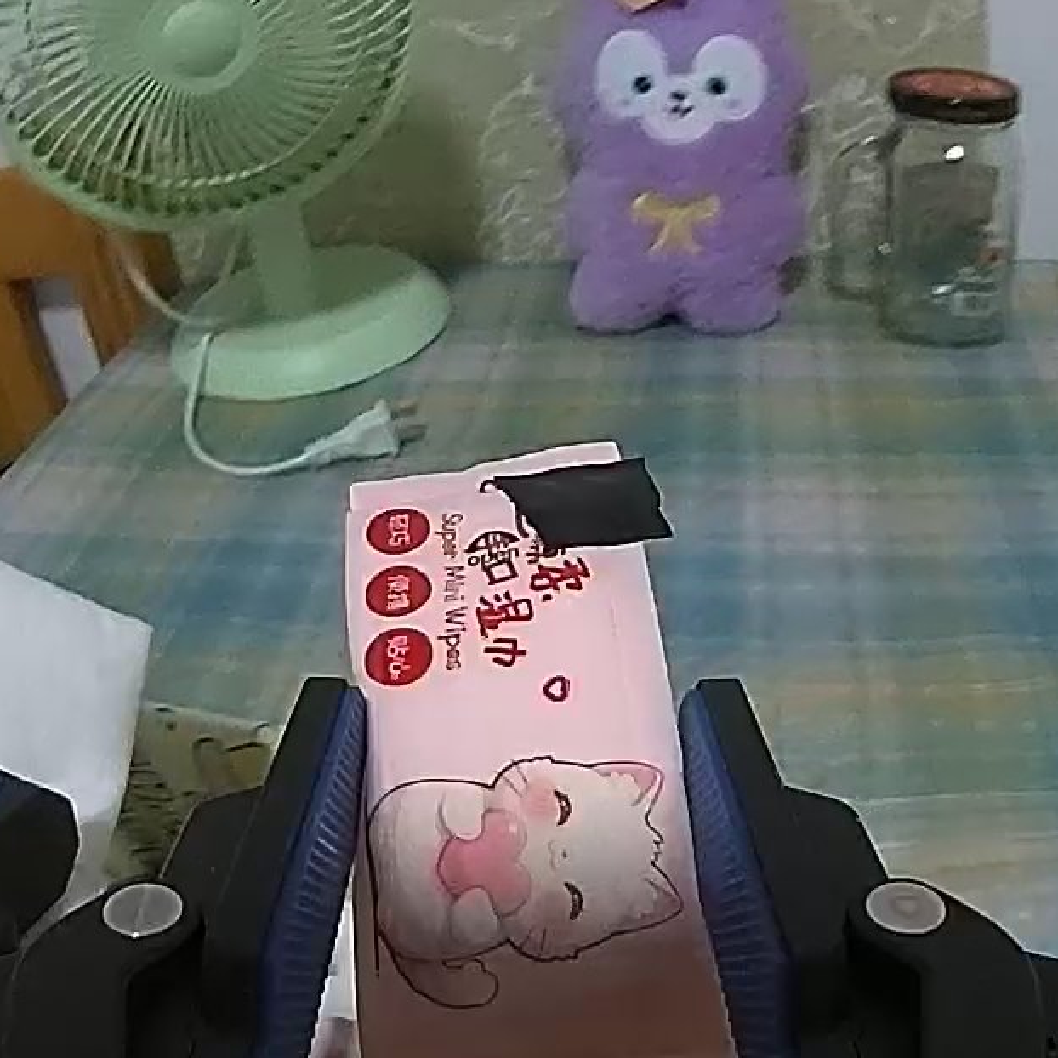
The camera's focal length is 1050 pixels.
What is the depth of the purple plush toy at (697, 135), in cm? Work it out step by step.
Physical span ≈ 12.5 cm
Opposite edges: (565, 135), (791, 135)
Span in the image = 791 - 565 = 226 px
Distance from the camera = focal length × physical span / span in the image = 1050 × 12.5 / 226 = 58.1 cm
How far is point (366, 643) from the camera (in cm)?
12.9
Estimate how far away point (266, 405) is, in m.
0.558
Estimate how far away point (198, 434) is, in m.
0.543
